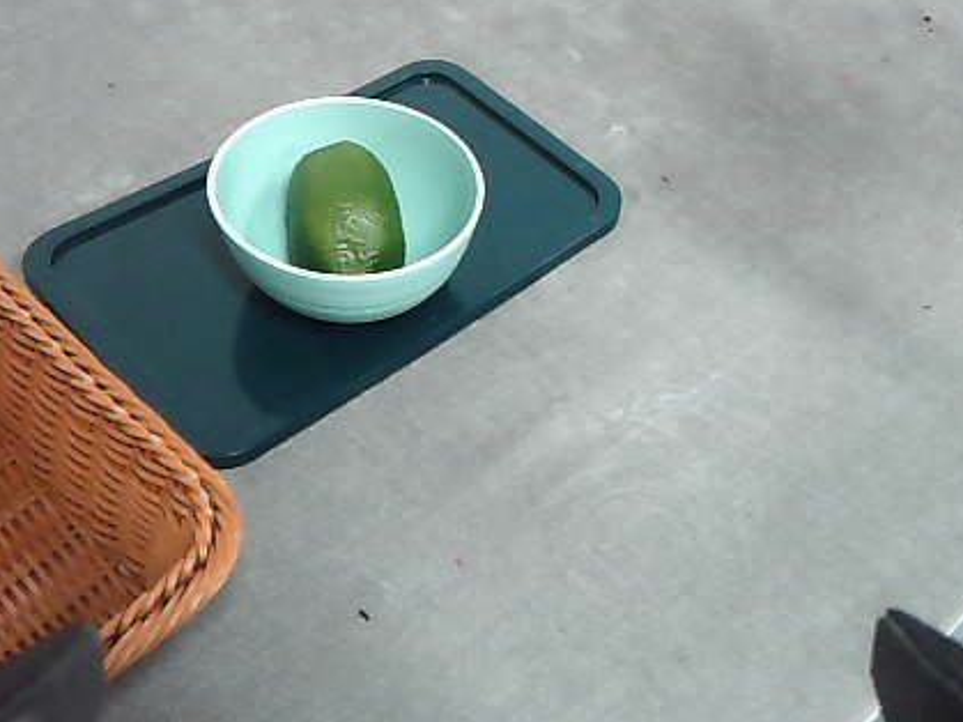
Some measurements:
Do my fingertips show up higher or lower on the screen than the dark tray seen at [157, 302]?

Lower

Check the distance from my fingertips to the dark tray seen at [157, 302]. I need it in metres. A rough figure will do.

Roughly 0.40 metres

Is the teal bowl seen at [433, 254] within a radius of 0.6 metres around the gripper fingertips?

Yes

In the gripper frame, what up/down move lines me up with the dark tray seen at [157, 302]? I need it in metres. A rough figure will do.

Down: 0.06 metres

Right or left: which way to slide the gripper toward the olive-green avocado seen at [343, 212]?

Left

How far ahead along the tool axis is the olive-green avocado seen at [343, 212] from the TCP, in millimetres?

Roughly 354 millimetres

